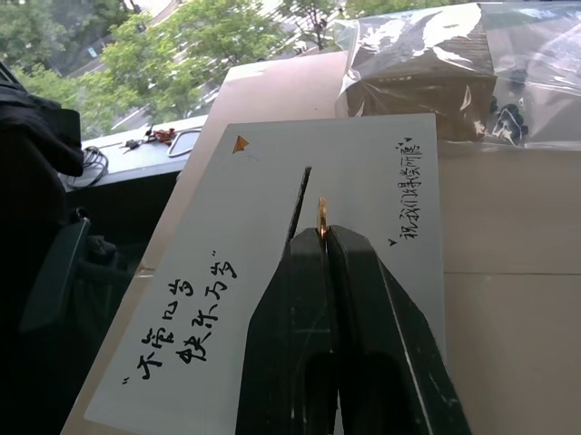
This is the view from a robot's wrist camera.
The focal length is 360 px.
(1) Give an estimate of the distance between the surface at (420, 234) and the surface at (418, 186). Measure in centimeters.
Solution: 2.4 cm
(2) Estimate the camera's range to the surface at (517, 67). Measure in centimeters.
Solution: 26.4 cm
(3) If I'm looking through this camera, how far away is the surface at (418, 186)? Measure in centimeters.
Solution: 14.4 cm
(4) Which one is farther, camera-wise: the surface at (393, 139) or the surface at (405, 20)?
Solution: the surface at (405, 20)
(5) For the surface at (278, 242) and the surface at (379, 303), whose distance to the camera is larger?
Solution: the surface at (278, 242)
